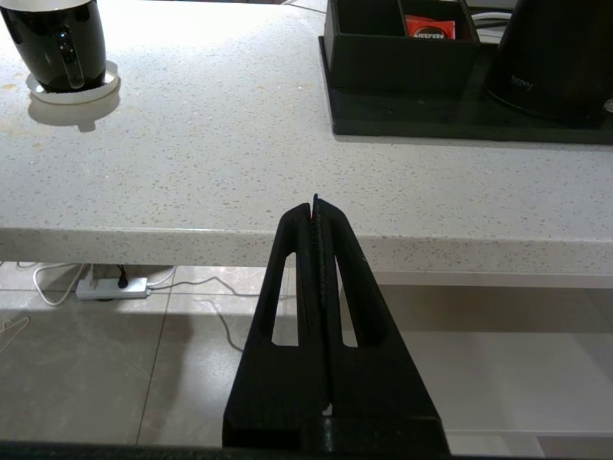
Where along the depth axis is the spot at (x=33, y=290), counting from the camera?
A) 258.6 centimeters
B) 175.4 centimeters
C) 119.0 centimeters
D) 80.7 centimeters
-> C
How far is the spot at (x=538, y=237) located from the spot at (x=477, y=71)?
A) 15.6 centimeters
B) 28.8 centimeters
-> B
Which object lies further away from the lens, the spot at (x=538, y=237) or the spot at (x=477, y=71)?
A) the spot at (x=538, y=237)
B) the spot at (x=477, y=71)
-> B
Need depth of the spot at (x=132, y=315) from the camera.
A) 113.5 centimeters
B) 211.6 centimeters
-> A
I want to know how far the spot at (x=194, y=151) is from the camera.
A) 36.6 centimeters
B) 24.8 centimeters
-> A
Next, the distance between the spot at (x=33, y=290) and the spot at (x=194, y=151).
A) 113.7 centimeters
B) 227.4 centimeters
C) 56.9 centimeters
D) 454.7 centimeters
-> A
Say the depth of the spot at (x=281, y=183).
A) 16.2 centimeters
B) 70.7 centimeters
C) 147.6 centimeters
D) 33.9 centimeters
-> D
